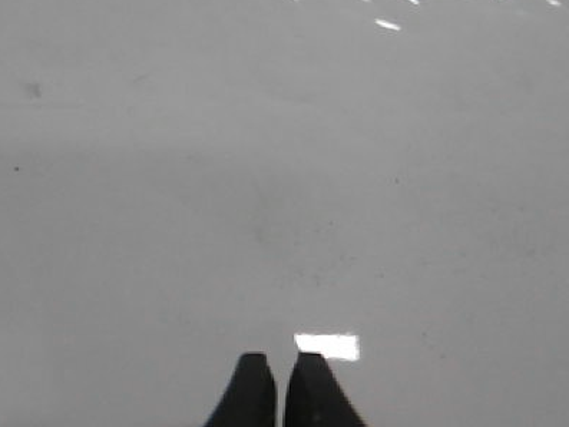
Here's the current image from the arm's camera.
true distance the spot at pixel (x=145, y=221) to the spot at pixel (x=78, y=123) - 2.6 cm
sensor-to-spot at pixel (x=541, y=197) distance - 15.7 cm
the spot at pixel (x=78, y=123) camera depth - 15.2 cm
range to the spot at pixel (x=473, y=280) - 15.1 cm
